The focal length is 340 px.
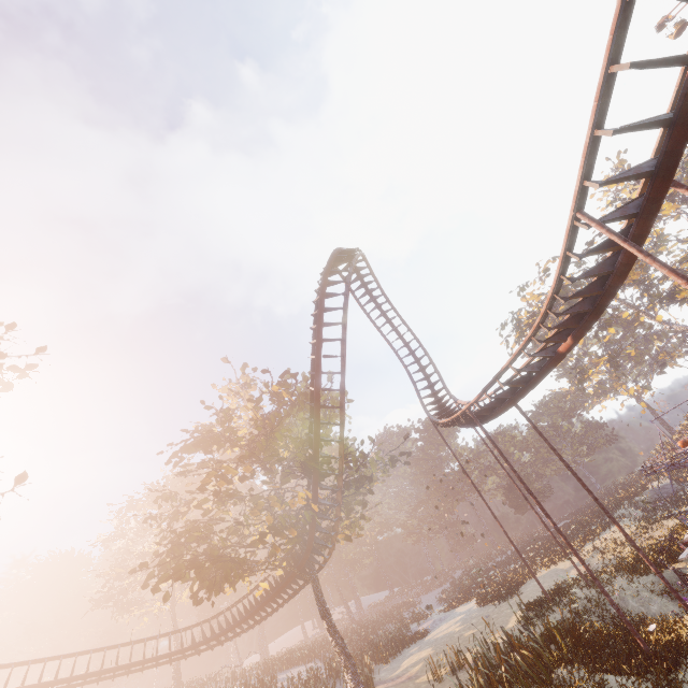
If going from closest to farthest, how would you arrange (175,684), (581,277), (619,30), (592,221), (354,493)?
(619,30) < (592,221) < (581,277) < (354,493) < (175,684)

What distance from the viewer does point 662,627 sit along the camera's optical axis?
12867 millimetres

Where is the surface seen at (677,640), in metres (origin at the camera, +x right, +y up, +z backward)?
(10.70, -9.50, -11.03)

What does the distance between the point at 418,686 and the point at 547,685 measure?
1091 centimetres

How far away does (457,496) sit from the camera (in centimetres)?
6450

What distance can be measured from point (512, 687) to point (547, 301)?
12697mm

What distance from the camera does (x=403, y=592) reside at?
7462 centimetres

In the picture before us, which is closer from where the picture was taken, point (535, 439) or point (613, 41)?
point (613, 41)

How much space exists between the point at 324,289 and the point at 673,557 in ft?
70.5

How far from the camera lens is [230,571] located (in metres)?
17.8

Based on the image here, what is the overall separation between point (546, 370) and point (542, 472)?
68.5 meters

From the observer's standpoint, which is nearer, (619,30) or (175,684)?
(619,30)

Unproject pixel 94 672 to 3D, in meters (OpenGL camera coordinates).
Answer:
(-18.12, -23.81, -24.94)

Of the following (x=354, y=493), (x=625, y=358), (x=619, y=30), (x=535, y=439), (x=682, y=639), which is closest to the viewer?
(x=619, y=30)

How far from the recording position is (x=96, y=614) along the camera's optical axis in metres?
63.5

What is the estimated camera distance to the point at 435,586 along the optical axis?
59750 millimetres

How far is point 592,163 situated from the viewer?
7.12 meters

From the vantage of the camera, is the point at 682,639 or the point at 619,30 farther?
the point at 682,639

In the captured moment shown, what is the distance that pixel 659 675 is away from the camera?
379 inches

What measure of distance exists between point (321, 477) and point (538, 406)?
224ft

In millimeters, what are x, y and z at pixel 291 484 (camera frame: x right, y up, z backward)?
(-10098, -27171, -66625)

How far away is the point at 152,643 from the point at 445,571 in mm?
61032

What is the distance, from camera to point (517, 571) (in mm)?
31422
